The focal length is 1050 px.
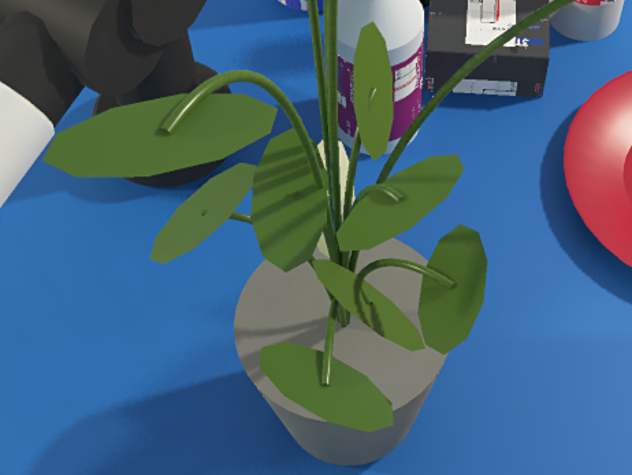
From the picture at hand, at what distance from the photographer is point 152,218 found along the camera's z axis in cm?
77.6

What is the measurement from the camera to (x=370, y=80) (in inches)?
19.95

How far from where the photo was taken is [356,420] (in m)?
0.454

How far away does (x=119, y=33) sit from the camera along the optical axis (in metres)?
0.643

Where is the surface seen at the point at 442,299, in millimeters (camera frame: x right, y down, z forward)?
(57, 28, 473)

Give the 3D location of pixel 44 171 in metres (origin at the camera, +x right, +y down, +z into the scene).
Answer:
(-0.203, -0.049, 0.805)

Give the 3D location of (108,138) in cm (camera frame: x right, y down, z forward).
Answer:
(-5.9, -2.8, 30.5)

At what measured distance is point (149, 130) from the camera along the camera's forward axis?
1.013ft

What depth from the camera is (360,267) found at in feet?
2.008

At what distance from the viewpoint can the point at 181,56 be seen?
0.723 meters

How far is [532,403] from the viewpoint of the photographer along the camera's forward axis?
0.678 m

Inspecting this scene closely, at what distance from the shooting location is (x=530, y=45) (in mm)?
787

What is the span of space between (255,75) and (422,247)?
41.4 centimetres
